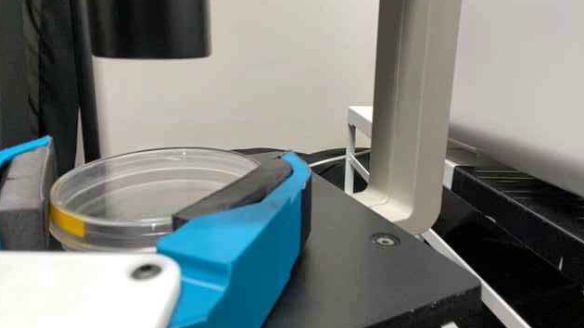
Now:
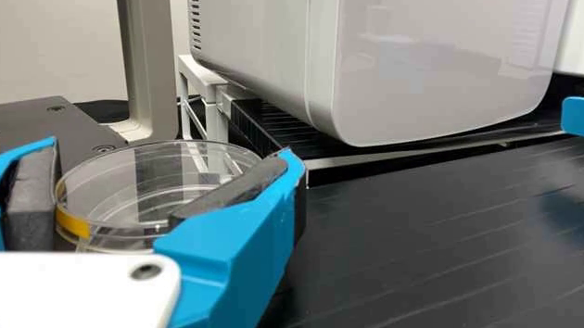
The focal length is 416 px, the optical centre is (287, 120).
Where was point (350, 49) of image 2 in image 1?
out of view
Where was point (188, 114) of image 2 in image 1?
[353, 168]
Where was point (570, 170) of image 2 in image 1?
out of view
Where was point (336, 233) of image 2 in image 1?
out of view
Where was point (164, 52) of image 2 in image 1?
[441, 108]
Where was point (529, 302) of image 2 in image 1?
out of view
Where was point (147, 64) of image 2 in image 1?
[421, 123]
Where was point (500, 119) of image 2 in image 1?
out of view
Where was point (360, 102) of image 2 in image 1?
out of view
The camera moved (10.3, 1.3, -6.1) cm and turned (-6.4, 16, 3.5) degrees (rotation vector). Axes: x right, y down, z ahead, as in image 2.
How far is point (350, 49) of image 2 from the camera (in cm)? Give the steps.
Same point in image 1: out of view, so can't triangulate
Depth by eye ≈ 26.8 cm
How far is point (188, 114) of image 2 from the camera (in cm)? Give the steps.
Same point in image 1: (353, 168)
Lens distortion: small
With the camera's turn undone = (353, 168) rotated by (6.4, -16, -3.5) degrees = (237, 120)
Disparity in x = 237 - 188 = 49 px
Pixels from centre = 237 - 287 = -50 px
Depth = (focal length × move right - pixels from centre × move ahead) / disparity = (416 × 10.3 - (-50) × (-6.1)) / 49 = (4284.8 - 305) / 49 = 3979.8 / 49 = 81.2 cm
